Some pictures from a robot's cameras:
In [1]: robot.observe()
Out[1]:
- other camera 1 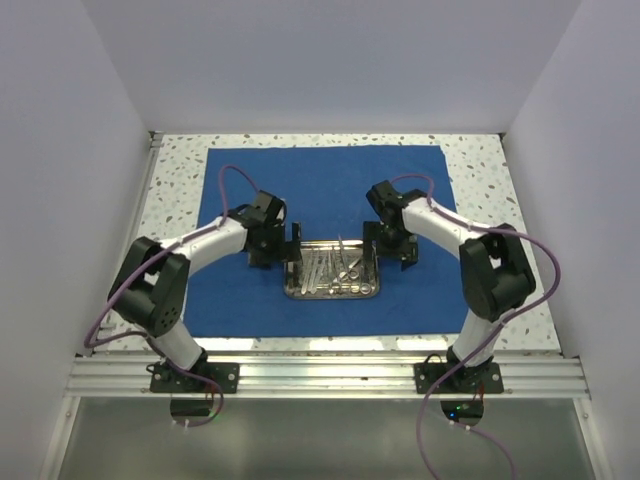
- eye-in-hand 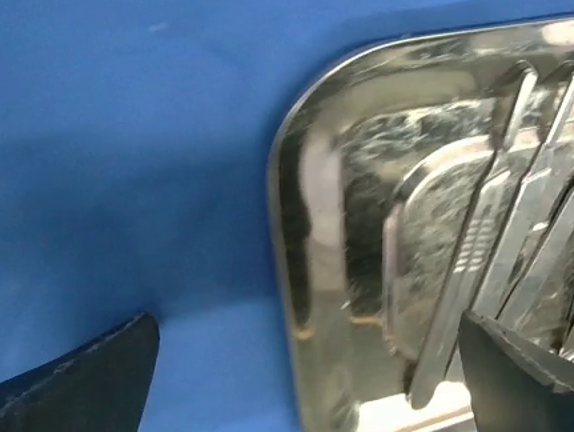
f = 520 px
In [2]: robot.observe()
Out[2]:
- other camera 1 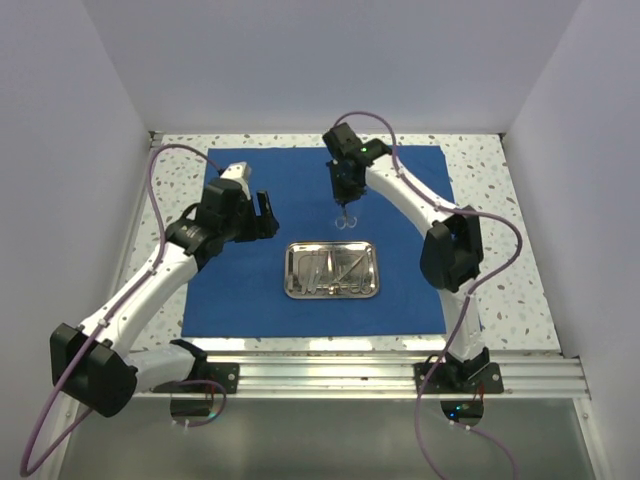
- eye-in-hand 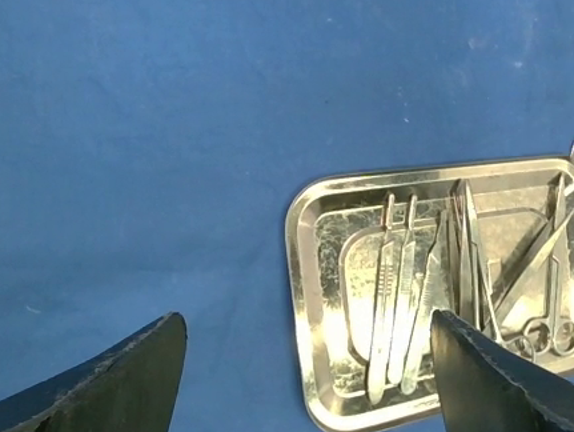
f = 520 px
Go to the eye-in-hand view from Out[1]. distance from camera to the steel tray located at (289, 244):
15 centimetres
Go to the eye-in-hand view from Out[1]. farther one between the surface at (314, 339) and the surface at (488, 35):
The surface at (314, 339)
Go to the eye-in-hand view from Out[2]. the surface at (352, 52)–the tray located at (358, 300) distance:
16 centimetres
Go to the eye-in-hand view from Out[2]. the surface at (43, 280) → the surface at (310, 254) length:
15 centimetres
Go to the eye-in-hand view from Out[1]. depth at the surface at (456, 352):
19 centimetres
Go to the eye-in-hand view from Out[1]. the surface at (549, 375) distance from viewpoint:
9 centimetres
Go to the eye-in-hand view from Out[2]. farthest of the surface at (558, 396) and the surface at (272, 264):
The surface at (272, 264)
